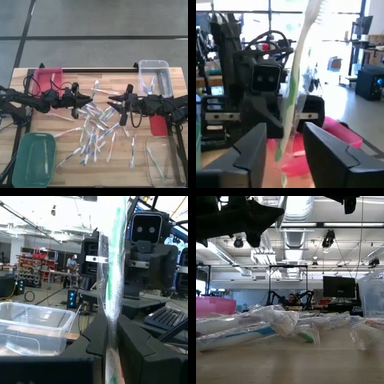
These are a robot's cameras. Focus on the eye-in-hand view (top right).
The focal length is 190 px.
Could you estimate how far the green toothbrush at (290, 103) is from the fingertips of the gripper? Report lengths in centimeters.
Approximately 6.6cm.
